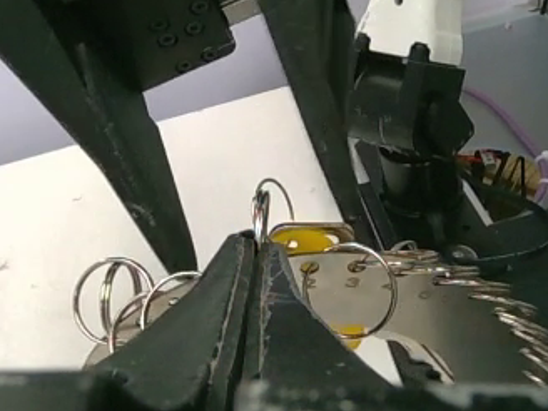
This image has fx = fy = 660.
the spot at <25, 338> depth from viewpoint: 21.4 inches
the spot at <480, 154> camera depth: 23.2 inches
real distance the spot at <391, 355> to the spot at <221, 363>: 15.6 inches
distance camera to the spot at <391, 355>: 18.0 inches
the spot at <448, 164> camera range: 20.0 inches
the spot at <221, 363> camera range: 3.2 inches
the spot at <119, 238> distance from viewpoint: 24.3 inches
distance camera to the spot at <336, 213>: 23.1 inches
